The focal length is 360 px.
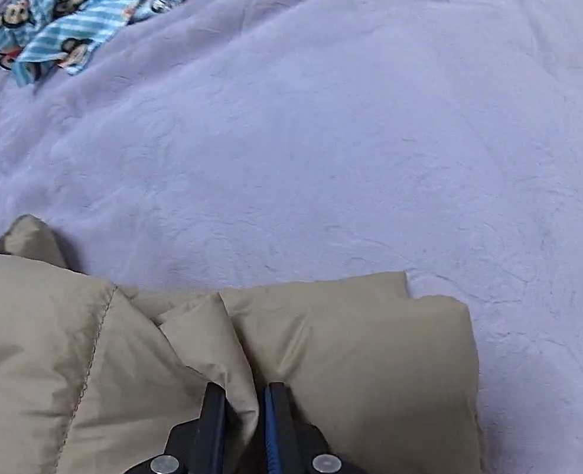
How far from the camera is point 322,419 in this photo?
10.1cm

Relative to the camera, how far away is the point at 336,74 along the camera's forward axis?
23.4 centimetres

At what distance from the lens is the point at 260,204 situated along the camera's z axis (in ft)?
0.693

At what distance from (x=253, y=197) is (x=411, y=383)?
5.67 inches

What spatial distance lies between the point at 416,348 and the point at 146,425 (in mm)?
89

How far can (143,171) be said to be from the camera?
0.246 metres

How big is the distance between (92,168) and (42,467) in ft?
0.775

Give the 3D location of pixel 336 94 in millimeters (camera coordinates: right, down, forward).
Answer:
(32, -95, 227)

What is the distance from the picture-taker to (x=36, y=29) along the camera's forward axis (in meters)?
0.366

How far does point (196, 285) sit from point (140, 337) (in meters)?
0.094

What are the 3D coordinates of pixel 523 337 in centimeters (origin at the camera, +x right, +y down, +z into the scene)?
(11.4, 4.2, 14.6)

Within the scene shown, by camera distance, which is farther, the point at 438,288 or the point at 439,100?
the point at 439,100

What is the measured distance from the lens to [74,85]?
300 mm

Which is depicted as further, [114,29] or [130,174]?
[114,29]

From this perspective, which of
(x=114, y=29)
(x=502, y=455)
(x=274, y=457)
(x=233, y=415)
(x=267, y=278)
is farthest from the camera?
(x=114, y=29)

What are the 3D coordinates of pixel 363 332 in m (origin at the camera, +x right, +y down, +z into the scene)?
(0.024, 0.030, 0.113)

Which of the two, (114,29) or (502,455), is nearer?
(502,455)

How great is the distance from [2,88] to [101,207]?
44.7cm

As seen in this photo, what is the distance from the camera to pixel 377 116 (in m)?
0.212

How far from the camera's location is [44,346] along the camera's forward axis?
0.102 metres

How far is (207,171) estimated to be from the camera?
23.2cm

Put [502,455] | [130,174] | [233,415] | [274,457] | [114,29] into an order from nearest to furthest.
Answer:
[274,457]
[233,415]
[502,455]
[130,174]
[114,29]

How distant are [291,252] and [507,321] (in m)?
0.118
